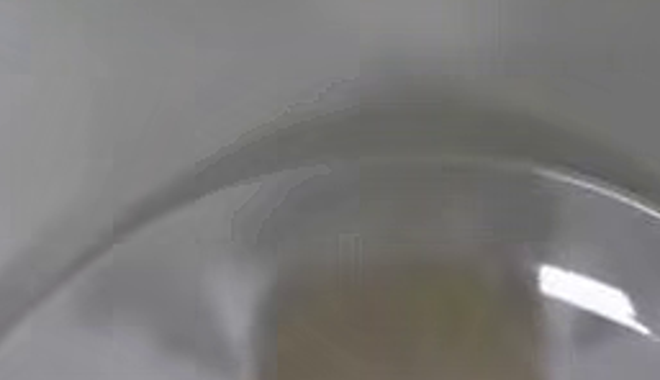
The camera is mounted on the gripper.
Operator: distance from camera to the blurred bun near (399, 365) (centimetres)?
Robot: Approximately 24.3 cm.
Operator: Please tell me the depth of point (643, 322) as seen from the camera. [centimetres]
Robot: Point (643, 322) sits about 24.3 cm away.
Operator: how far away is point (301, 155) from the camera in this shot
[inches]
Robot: Its depth is about 10.2 in.
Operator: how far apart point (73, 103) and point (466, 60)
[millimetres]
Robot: About 121 mm.
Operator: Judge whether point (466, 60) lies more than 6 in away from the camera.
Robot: Yes
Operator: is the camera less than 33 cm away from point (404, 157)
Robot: Yes
